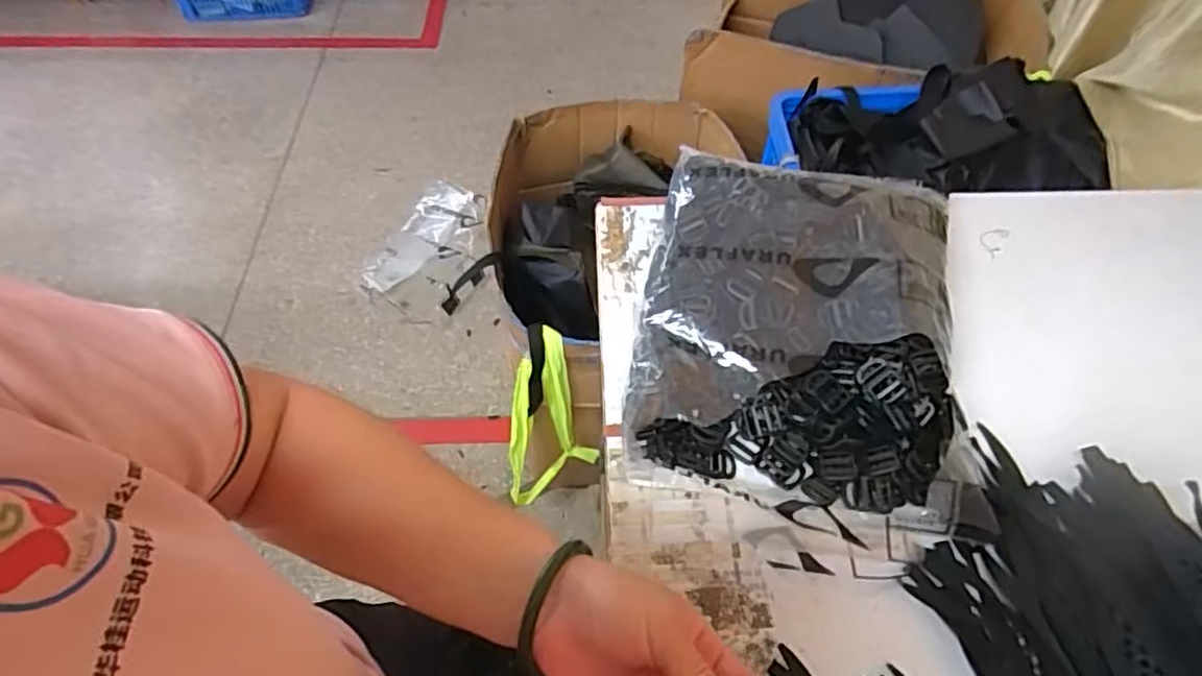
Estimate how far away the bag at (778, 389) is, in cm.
56.5
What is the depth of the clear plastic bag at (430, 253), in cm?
160.4
